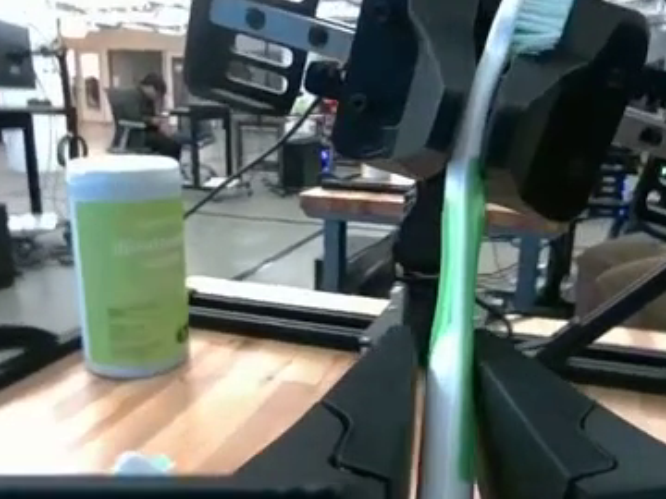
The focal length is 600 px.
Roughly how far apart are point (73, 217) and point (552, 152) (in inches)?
22.01

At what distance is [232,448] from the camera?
1.814ft

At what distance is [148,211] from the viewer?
62.4 cm

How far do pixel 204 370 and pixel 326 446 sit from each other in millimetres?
665

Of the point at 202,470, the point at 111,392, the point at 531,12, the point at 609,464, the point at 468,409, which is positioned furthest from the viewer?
the point at 111,392

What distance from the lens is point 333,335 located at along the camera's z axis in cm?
76.1

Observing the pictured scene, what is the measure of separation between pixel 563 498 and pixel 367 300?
2.677 feet

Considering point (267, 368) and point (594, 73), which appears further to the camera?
point (267, 368)

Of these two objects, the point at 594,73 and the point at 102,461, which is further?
the point at 102,461

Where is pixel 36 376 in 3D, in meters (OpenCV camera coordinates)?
(-0.324, 0.140, 0.683)

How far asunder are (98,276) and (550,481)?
0.629 m

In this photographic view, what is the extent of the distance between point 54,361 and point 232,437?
10.61 inches

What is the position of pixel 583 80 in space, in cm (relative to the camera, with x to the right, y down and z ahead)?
(7.4, -5.0, 17.0)

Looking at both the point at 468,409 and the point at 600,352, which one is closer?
the point at 468,409

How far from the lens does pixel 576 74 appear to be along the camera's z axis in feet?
0.546

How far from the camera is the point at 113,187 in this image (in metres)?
0.607

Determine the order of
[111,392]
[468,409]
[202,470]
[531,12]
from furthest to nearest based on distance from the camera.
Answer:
1. [111,392]
2. [202,470]
3. [531,12]
4. [468,409]

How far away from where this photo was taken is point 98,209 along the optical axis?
612mm

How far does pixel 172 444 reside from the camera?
557 mm

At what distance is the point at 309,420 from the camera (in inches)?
2.79

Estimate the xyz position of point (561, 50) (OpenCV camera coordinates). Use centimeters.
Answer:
(6.5, -5.7, 16.7)

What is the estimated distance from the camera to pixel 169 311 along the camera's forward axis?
669 millimetres
